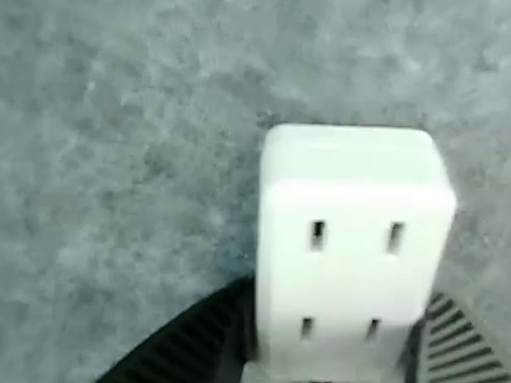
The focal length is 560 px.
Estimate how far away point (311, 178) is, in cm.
9.1
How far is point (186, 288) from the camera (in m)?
0.119
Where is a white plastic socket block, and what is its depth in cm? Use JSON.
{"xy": [358, 199], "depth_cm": 9.1}
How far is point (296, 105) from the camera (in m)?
0.099
